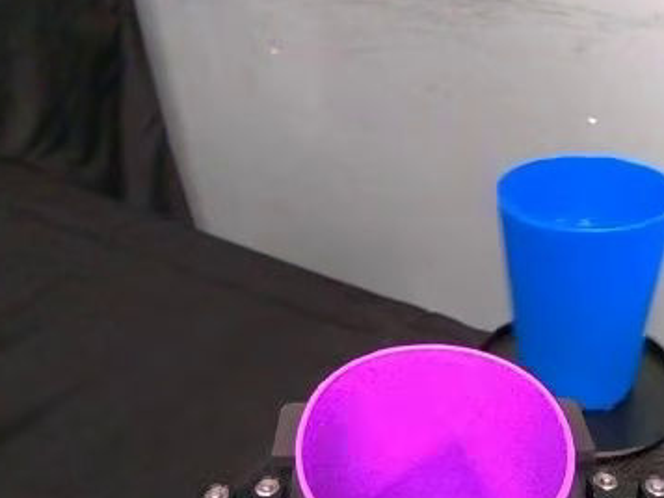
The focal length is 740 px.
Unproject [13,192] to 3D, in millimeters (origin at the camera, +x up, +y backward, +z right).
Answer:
(58, -748, -317)

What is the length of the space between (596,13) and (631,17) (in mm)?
32

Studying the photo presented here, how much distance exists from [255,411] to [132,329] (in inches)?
5.21

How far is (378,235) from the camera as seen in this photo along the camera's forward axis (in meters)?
0.93

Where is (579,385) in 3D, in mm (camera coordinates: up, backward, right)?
(-50, -267, 91)

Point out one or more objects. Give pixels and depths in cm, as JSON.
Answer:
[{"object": "blue cup", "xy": [586, 272], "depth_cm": 23.6}]

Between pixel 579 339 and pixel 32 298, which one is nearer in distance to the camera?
pixel 579 339

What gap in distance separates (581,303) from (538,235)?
0.03 m

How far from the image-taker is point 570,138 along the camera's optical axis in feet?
2.29

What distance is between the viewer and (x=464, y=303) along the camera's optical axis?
89.1 centimetres

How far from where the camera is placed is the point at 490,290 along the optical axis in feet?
2.80

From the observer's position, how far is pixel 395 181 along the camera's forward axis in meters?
0.87

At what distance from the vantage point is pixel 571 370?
0.26 m

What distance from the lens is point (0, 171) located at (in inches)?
31.40

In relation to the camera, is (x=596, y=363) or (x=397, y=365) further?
(x=596, y=363)

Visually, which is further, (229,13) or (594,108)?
(229,13)

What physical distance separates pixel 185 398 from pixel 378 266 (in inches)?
20.75

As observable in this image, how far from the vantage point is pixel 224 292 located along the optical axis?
0.55 m
